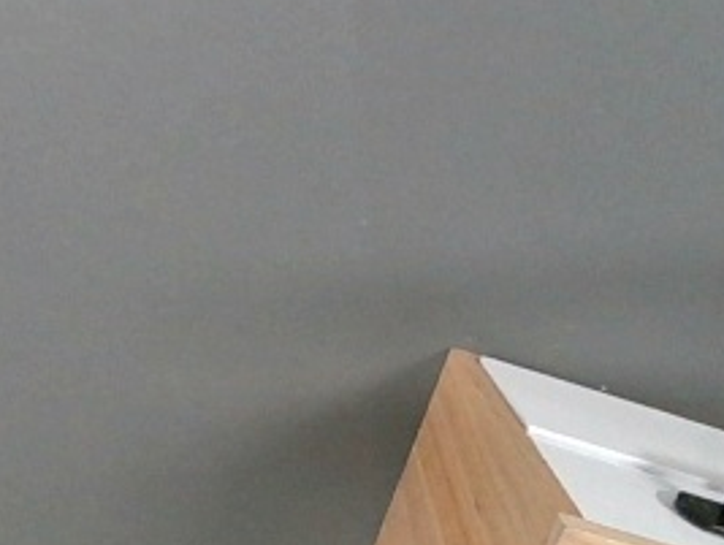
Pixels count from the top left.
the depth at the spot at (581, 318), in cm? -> The depth is 58.7 centimeters.
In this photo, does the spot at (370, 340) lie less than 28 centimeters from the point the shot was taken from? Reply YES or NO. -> NO.
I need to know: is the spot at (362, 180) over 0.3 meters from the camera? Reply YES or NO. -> YES.
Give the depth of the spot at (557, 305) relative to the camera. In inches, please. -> Close to 23.0 inches.
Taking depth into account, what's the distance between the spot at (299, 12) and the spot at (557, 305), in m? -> It's about 0.208 meters.
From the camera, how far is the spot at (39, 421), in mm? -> 567 millimeters from the camera.
